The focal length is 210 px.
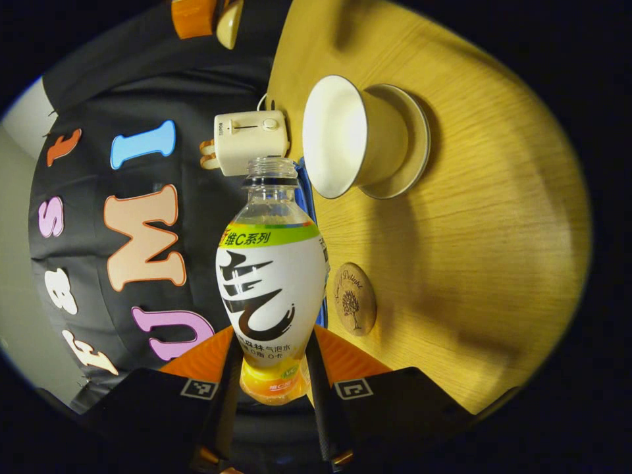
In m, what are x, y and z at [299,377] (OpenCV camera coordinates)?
(-0.006, 0.110, 0.116)

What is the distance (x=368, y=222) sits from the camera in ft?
0.590

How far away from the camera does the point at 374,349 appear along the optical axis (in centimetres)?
17.2

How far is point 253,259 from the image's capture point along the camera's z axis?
0.268ft

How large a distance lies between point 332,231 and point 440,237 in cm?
16.3

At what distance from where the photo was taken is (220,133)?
356 mm

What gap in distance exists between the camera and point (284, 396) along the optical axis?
0.112 m

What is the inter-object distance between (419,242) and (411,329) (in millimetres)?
72

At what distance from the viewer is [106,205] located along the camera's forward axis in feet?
1.542

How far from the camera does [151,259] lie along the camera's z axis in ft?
1.815

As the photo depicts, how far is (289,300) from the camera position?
0.283ft

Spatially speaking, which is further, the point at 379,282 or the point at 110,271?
the point at 110,271

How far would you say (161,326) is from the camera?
0.552 meters

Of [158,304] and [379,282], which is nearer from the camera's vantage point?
[379,282]

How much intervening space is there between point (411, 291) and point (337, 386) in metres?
0.092

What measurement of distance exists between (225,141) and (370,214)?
355 mm

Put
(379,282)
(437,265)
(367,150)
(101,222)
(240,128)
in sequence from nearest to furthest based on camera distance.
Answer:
1. (367,150)
2. (437,265)
3. (379,282)
4. (240,128)
5. (101,222)

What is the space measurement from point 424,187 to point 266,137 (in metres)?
0.376

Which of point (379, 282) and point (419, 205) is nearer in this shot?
point (419, 205)

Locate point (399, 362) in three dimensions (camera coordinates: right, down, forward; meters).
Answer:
(0.075, 0.114, 0.136)

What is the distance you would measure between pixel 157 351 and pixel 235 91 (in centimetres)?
119.1

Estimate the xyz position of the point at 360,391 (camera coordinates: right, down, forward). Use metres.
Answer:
(0.022, 0.068, 0.060)

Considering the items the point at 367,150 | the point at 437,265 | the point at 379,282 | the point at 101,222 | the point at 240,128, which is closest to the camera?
the point at 367,150
